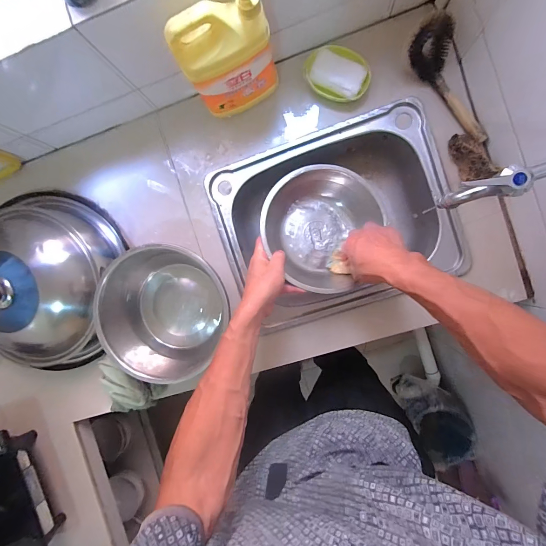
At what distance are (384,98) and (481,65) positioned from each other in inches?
6.62

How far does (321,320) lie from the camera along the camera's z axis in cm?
62.8

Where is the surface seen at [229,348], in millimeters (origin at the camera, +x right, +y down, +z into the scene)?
(-64, 111, 443)

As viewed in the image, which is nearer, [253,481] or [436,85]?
[253,481]

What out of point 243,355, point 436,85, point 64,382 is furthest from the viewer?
point 64,382

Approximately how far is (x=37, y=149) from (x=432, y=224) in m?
0.87

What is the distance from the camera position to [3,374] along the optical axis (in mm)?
756

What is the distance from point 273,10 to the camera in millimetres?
511

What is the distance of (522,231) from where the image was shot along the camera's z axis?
568 millimetres

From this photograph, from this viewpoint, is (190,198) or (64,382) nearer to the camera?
(190,198)

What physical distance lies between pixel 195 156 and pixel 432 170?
0.49 meters

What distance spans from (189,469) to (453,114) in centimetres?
74.4

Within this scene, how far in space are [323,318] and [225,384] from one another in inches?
10.83

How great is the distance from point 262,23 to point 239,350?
1.595 feet

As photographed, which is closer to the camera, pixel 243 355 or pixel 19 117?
pixel 243 355

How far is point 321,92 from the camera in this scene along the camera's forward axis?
59.8 centimetres

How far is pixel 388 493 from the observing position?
0.935 ft

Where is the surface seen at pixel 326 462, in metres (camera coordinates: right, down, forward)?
(0.081, 0.286, 0.453)

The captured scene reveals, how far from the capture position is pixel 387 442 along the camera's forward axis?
506 mm

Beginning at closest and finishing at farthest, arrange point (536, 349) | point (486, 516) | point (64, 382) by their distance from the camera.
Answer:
1. point (486, 516)
2. point (536, 349)
3. point (64, 382)

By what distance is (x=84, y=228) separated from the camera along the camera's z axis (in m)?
0.67

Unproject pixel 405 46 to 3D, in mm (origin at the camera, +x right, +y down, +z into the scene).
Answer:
(242, -414, 549)

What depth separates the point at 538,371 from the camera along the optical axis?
0.968 ft
